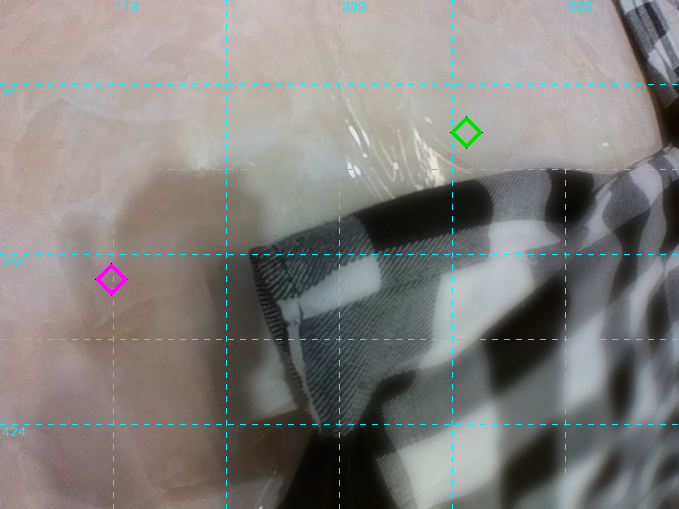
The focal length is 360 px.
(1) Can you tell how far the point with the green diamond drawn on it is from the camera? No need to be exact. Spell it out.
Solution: Eleven centimetres
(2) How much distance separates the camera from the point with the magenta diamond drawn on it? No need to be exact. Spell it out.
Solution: Eight centimetres
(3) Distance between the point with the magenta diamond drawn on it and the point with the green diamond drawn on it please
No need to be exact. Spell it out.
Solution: Twelve centimetres
